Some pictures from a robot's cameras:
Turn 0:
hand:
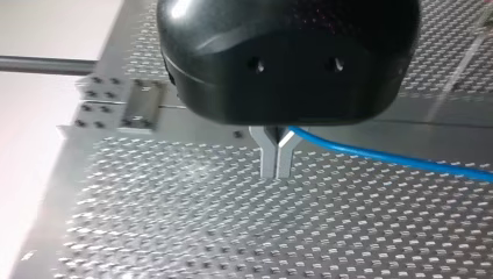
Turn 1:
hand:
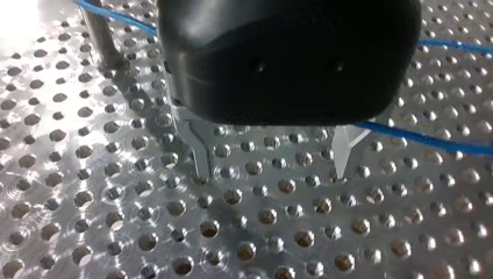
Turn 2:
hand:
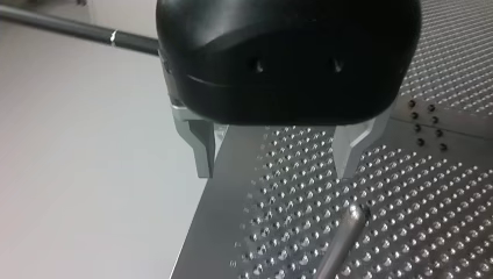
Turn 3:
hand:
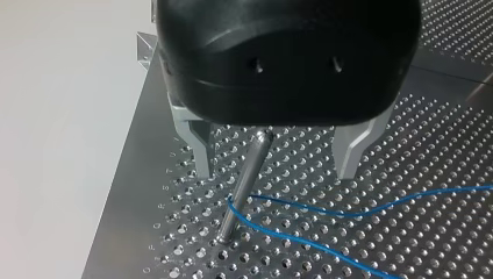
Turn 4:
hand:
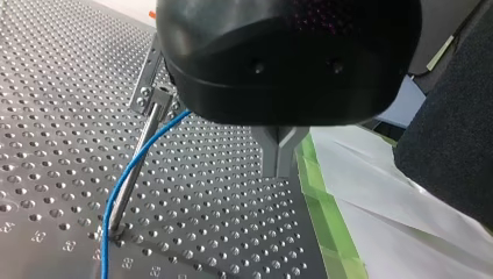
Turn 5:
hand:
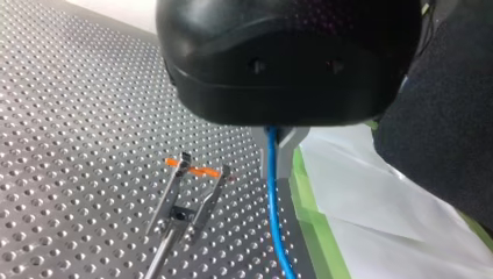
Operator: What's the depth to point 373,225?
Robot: About 0.541 metres.
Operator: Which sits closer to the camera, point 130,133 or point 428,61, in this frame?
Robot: Point 130,133.
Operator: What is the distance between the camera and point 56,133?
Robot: About 0.406 metres.
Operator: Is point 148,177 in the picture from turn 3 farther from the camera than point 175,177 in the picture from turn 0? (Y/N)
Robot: N.
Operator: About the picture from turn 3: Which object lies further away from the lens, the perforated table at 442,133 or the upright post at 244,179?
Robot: The perforated table.
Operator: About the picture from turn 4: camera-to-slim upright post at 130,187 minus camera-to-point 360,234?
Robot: About -0.182 metres.
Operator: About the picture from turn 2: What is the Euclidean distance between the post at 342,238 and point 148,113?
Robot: About 0.389 metres.
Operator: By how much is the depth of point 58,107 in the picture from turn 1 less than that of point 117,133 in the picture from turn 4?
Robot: 0.173 metres.
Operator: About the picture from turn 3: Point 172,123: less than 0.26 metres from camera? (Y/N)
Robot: N.
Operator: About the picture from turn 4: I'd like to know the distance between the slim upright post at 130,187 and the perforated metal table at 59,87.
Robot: About 0.232 metres.
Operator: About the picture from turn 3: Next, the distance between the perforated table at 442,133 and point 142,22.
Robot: About 0.447 metres.
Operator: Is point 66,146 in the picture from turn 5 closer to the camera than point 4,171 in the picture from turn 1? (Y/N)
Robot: N.
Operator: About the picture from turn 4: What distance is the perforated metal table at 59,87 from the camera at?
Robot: About 0.407 metres.
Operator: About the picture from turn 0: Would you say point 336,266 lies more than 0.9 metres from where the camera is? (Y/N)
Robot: N.
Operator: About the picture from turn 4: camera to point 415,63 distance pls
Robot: About 1.273 metres.
